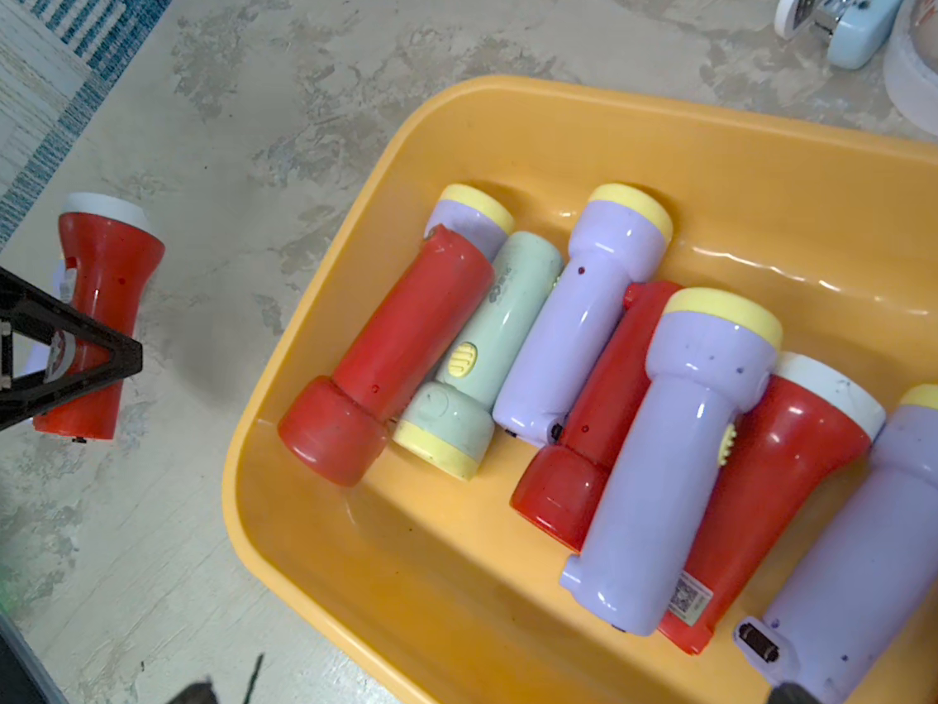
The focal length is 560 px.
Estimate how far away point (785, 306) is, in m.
0.27
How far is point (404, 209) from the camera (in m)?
0.30
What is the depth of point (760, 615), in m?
0.24
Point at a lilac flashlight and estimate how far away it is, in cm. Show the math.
Position in the image: (714, 344)
Opposite edges: (609, 623), (735, 295)
Size in pixels = √((735 - 609)² + (623 - 295)²) = 351 px
True size ≈ 12.4 cm
Distance = focal length · true size / size in pixels = 560 · 12.4 / 351 = 19.8 cm
